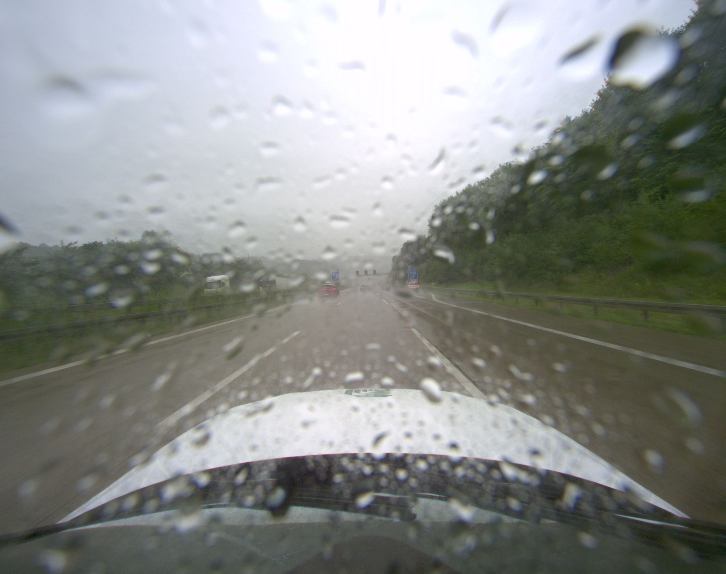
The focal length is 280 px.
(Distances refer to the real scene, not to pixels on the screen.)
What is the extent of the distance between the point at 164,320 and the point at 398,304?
228ft

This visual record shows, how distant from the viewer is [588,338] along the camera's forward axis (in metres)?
7.20

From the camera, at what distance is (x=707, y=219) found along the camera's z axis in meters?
13.8

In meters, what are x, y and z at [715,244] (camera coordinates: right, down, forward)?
(16.47, -1.95, 13.02)

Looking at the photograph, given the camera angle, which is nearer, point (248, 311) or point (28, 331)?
point (28, 331)

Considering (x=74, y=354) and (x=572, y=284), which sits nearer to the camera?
(x=74, y=354)

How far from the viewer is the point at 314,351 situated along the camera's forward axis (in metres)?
6.25

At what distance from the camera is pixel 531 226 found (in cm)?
3384

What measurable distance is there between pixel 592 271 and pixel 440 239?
48797mm

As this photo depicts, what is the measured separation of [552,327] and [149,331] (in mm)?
12860

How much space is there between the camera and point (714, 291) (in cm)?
1158

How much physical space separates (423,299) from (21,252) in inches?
2752

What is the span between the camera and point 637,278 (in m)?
16.0

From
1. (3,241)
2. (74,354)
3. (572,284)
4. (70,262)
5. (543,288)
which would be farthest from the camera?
(70,262)

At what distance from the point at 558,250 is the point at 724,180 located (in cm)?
875

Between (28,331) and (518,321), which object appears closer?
(28,331)

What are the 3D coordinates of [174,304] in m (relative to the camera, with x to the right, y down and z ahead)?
(-7.63, 0.70, 11.37)

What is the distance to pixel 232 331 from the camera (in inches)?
369

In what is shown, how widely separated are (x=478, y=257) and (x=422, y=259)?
113 feet

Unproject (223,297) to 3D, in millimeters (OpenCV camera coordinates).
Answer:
(-7385, 566, 14850)

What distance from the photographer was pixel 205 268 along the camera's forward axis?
54.5 m

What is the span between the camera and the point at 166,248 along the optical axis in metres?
46.2

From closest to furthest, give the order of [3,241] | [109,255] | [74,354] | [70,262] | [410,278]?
[74,354] → [3,241] → [70,262] → [109,255] → [410,278]
